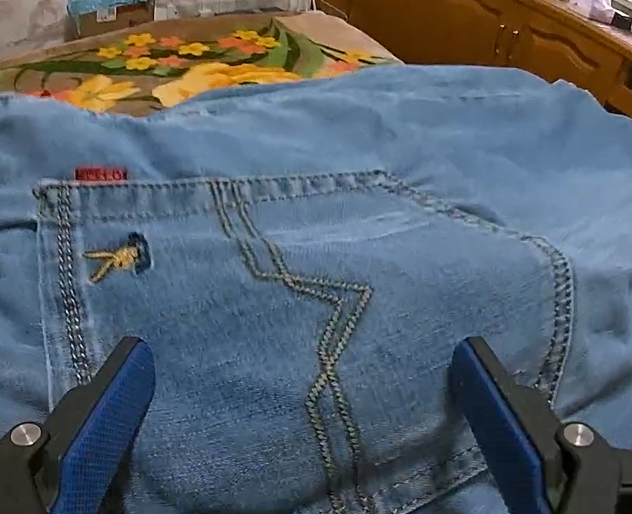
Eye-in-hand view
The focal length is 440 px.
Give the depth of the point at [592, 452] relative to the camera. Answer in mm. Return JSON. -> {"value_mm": 66}
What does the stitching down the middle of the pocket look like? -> It is a double line of stitches that zigzags down the pocket.
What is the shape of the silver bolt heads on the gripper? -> Round
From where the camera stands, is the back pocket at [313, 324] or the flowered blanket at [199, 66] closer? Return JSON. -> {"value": "back pocket"}
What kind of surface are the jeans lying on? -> A floral fabric cover
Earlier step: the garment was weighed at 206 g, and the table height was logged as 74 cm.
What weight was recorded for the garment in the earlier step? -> 206 g
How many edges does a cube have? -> 12 edges
